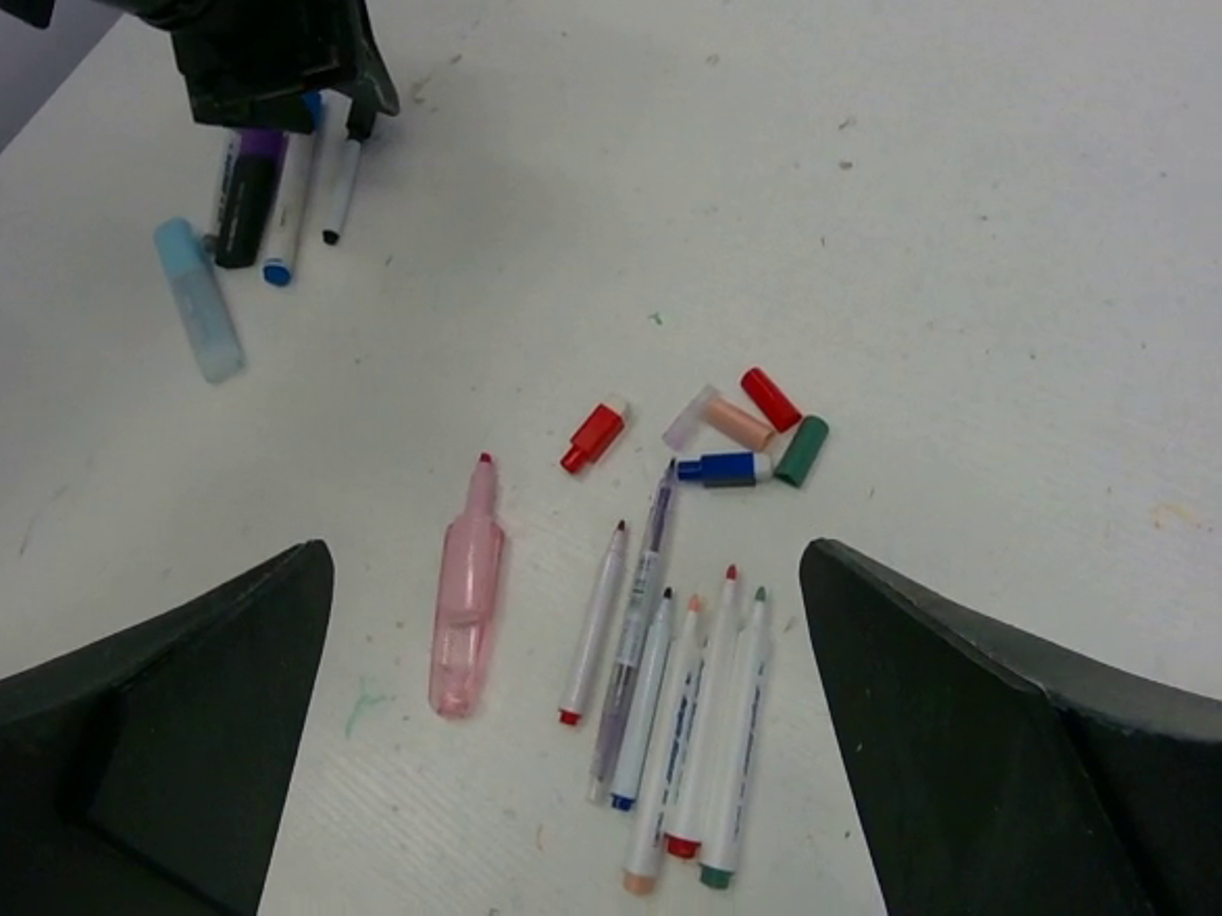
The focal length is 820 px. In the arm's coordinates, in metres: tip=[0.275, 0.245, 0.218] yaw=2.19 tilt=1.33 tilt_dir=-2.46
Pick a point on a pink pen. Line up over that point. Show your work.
Pink pen: at (475, 540)
Spot straight below the gripper: (696, 686)
Error right in the image ≈ -0.092 m
Error up in the image ≈ 0.063 m
Image right, in the arm's axes = (cos(yaw), sin(yaw)) = (cos(2.19), sin(2.19)) = (-0.580, 0.814)
Image up, in the arm's axes = (-sin(yaw), cos(yaw)) = (-0.814, -0.580)
Move = error right · image right + error up · image up = -0.092 · (-0.580, 0.814) + 0.063 · (-0.814, -0.580) = (0.002, -0.111) m
Target = tip + move = (0.275, 0.245) + (0.002, -0.111) = (0.277, 0.134) m
Length of the move = √(0.002² + (-0.111)²) = 0.111 m
Lined up before moving (within 0.02 m)? 0.111 ≥ 0.02, so no
